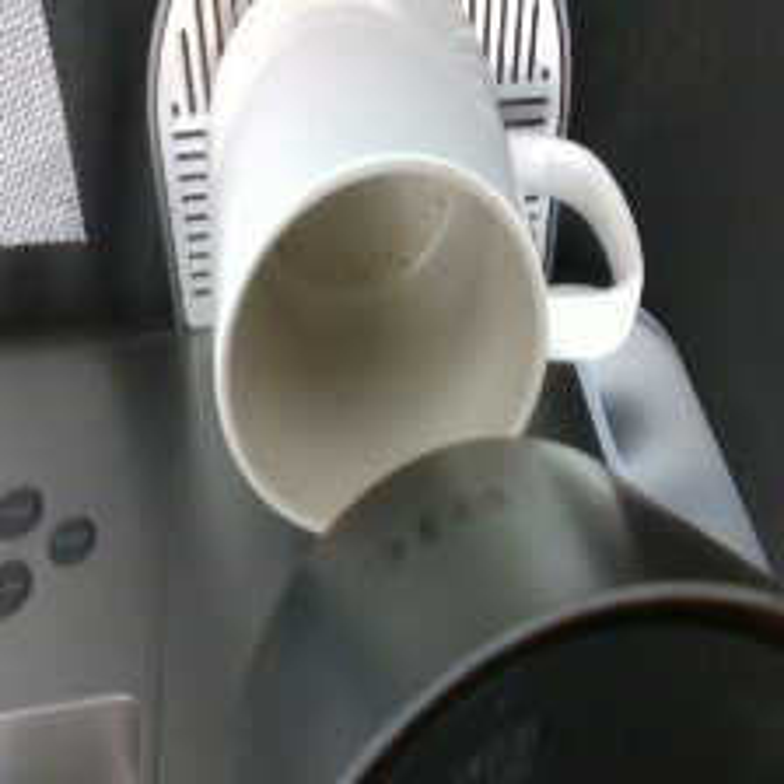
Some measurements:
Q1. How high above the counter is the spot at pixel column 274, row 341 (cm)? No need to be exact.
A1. 6

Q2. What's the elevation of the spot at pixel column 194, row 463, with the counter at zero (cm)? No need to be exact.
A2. 7

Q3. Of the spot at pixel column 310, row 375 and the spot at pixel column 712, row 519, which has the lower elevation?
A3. spot at pixel column 310, row 375

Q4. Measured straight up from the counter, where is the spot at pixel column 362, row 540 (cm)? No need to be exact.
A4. 21

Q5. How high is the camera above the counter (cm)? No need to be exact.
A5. 30

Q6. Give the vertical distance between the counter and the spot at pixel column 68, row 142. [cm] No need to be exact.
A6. 0

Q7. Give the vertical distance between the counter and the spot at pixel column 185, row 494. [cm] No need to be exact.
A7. 8

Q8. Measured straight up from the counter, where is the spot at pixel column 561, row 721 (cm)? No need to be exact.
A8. 24

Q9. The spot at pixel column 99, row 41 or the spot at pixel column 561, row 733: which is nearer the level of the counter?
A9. spot at pixel column 99, row 41

